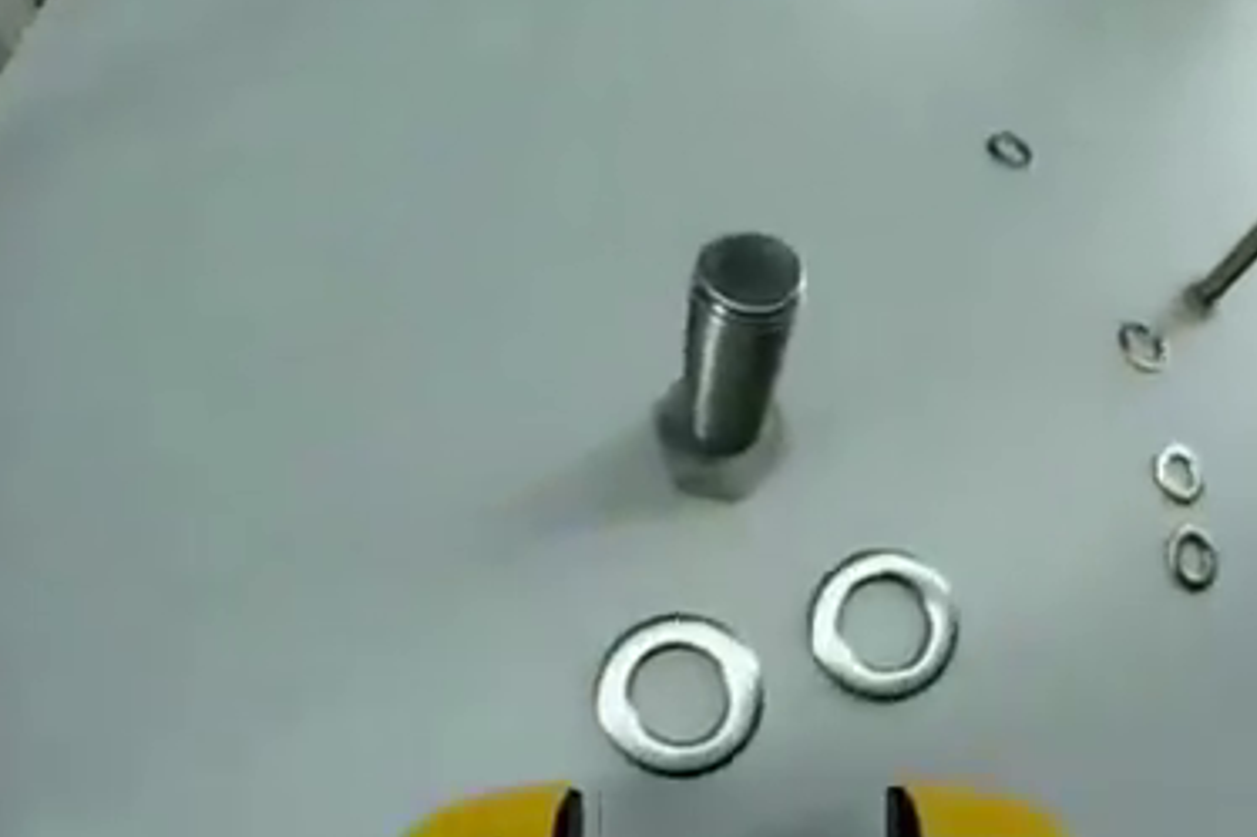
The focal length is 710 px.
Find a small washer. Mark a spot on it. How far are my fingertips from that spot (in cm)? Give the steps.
Where the fingertips would meet: pixel (707, 753), depth ≈ 12.4 cm
Small washer: pixel (862, 680), depth ≈ 15.8 cm
Ahead = object depth − fingertip depth = 15.8 − 12.4 = 3.4 cm
Right of the fingertips ≈ 3.5 cm
Down from the fingertips ≈ -0.4 cm
Distance = √(ahead² + right² + down²) = √(3.4² + 3.5² + (-0.4)²) = 4.9 cm
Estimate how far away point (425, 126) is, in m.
0.216
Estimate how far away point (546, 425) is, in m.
0.177
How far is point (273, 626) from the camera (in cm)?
15.1
